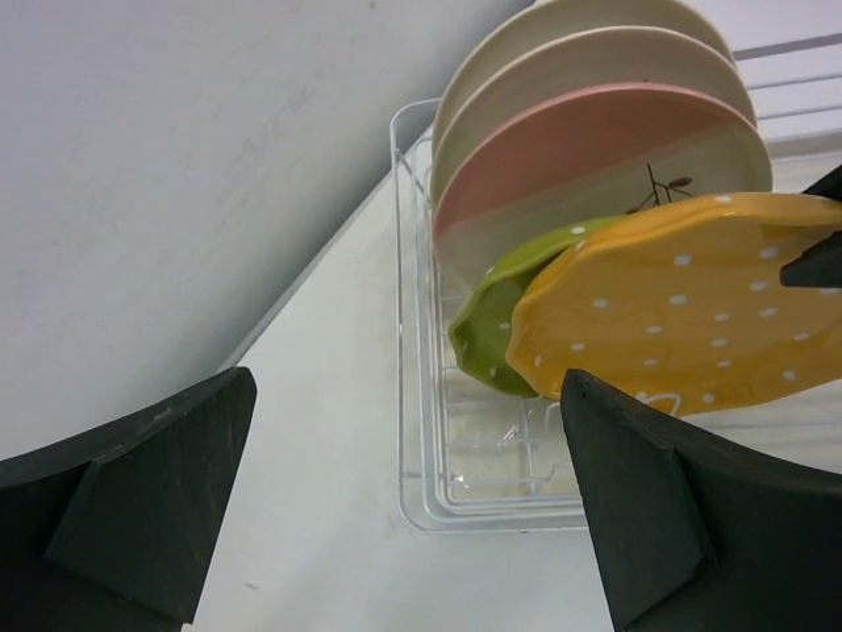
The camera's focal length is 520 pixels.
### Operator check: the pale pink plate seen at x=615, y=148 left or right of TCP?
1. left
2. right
2

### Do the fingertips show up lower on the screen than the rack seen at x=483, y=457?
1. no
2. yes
1

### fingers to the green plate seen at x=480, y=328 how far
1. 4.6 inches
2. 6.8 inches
2

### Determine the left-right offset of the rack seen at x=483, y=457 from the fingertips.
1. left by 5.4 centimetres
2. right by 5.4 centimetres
2

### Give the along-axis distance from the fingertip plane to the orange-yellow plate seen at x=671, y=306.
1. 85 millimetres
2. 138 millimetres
1

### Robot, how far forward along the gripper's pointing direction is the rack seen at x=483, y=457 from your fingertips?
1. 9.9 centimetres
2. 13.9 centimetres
1

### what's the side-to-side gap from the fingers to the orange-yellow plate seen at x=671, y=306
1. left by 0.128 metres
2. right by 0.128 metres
2

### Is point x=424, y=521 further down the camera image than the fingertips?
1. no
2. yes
2

